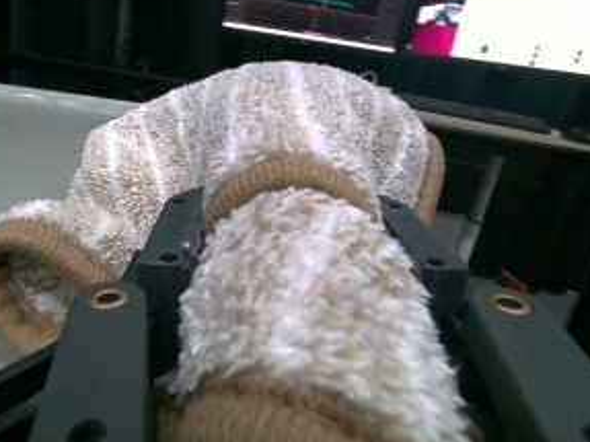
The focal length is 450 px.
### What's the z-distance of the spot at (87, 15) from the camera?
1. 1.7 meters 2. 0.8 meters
1.

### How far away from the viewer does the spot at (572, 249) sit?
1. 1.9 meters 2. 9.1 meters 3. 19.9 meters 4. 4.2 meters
1.

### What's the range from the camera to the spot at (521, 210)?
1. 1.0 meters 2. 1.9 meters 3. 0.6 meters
2.

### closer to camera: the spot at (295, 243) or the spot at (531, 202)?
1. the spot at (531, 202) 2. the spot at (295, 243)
2.

